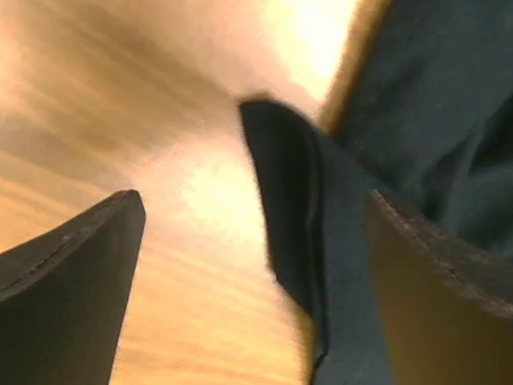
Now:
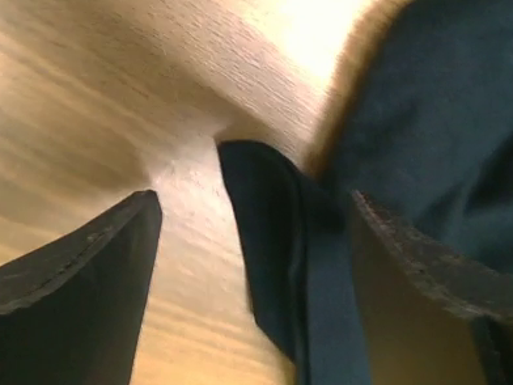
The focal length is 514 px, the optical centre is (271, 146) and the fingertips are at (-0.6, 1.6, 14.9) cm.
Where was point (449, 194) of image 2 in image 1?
[455, 151]
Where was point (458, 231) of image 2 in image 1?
[465, 188]
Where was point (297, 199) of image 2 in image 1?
[312, 155]
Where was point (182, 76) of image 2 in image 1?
[206, 40]
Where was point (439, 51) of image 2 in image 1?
[440, 16]
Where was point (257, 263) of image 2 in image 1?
[276, 220]
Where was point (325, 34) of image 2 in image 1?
[335, 1]
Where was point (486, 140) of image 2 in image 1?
[487, 102]
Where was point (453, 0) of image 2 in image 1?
out of view
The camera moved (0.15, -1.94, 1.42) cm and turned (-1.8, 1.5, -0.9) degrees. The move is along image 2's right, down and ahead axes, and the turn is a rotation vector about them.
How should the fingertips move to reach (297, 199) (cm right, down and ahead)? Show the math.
Same point in image 1: (312, 155)
Lens distortion: small
Corrected for the turn = (312, 155) rotated by (1.8, -1.5, 0.9) degrees = (298, 139)
Parallax in y = 139 − 199 = -60 px
Pixels from centre = 139 − 146 = -7 px
Depth = (focal length × move down − pixels from centre × move ahead) / parallax = (514 × (-1.94) − (-7) × 1.42) / (-60) = (-997.16 − (-9.94)) / (-60) = -987.22 / (-60) = 16.5 cm
Right of the camera = (x − centre x) × depth / focal length = (297 − 271) × 16.5 / 514 = 0.8 cm
Down from the camera = (y − centre y) × depth / focal length = (199 − 146) × 16.5 / 514 = 1.7 cm
From the fingertips = (right, down, depth) − fingertips = (0.8, 1.7, 16.5) − (-0.6, 1.6, 14.9) = (1.4, 0.1, 1.6) cm
Would the fingertips close on that exact spot? maybe
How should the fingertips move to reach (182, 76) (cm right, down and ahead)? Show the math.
Same point in image 1: (206, 40)
Lens distortion: small
Corrected for the turn = (206, 40) rotated by (1.8, -1.5, 0.9) degrees = (194, 22)
Parallax in y = 22 − 76 = -54 px
Pixels from centre = 22 − 146 = -124 px
Depth = (focal length × move down − pixels from centre × move ahead) / parallax = (514 × (-1.94) − (-124) × 1.42) / (-54) = (-997.16 − (-176.08)) / (-54) = -821.08 / (-54) = 15.2 cm
Right of the camera = (x − centre x) × depth / focal length = (182 − 271) × 15.2 / 514 = -2.6 cm
Down from the camera = (y − centre y) × depth / focal length = (76 − 146) × 15.2 / 514 = -2.1 cm
From the fingertips = (right, down, depth) − fingertips = (-2.6, -2.1, 15.2) − (-0.6, 1.6, 14.9) = (-2.0, -3.7, 0.3) cm
Would the fingertips close on that exact spot? no
